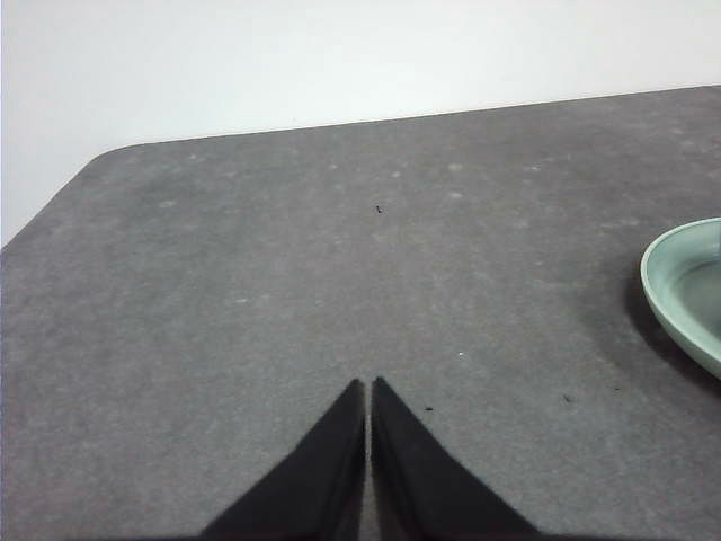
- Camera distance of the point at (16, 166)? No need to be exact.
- Roughly 67 centimetres from the viewpoint.
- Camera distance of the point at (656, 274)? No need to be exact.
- Roughly 32 centimetres from the viewpoint.
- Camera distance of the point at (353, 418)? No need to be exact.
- Roughly 10 centimetres from the viewpoint.
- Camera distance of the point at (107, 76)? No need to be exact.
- Roughly 63 centimetres from the viewpoint.
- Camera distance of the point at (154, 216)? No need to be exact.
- Roughly 49 centimetres from the viewpoint.
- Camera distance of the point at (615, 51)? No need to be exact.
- Roughly 68 centimetres from the viewpoint.
